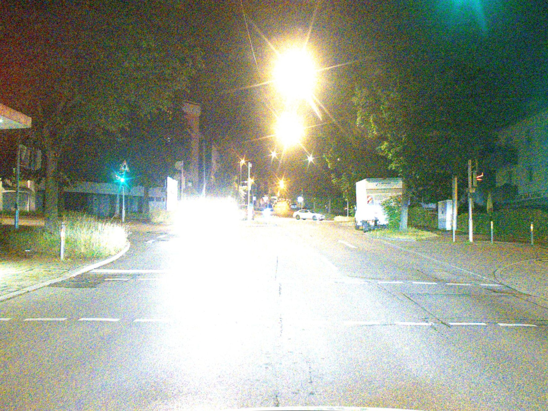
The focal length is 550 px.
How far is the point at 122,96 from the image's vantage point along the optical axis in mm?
21130

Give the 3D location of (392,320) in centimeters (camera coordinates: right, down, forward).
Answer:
(160, 149, 744)

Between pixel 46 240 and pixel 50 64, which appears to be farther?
pixel 46 240

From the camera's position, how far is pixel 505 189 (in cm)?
4315

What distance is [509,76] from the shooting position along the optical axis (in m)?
26.8

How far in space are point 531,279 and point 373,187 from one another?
2014 centimetres

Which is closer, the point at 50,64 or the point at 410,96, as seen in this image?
the point at 50,64

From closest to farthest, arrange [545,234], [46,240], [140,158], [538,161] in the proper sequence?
1. [46,240]
2. [545,234]
3. [538,161]
4. [140,158]

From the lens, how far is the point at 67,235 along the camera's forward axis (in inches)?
638

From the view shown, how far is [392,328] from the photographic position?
702 centimetres

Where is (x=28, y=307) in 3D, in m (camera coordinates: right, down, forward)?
(-3.70, 1.47, 8.53)

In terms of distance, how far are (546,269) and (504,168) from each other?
35906 millimetres

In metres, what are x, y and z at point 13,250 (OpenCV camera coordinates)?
(-7.66, 1.26, 16.64)

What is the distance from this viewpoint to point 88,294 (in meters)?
9.58

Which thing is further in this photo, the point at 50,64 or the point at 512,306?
the point at 50,64

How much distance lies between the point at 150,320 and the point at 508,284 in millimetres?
7456

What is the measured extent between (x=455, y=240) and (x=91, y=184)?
43.2 meters

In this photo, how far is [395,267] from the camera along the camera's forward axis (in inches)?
559

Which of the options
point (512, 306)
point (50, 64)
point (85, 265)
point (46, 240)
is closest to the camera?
point (512, 306)

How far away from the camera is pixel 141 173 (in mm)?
47588

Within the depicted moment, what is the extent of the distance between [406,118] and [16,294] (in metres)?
21.6

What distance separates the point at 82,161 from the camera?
42.4 metres

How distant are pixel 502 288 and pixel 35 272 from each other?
958cm
